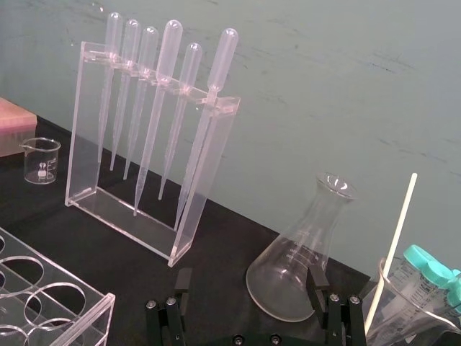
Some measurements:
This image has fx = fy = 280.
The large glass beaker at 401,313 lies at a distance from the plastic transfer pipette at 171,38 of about 12.4 in.
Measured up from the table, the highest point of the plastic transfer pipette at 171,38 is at 8.9 in.
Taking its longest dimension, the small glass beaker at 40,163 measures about 2.3 in.
